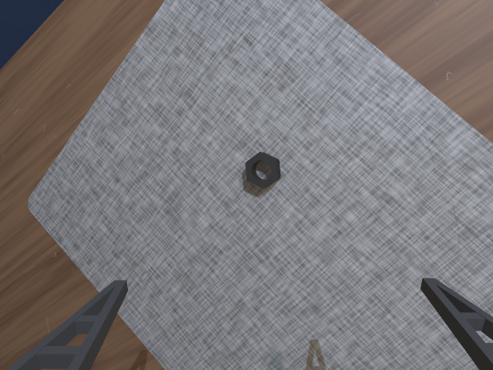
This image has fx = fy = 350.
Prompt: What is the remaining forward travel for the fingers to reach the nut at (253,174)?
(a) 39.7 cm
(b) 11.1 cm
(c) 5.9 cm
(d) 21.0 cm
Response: b

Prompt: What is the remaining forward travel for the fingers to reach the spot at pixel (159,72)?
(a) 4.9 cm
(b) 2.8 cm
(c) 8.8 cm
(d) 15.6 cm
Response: d

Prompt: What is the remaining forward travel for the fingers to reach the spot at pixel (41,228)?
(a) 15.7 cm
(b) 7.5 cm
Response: a

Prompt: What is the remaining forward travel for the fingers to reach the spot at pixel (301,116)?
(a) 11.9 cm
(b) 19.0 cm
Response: a

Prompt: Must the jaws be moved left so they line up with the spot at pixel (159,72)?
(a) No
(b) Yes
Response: b

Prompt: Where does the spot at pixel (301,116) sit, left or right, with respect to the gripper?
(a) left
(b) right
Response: b

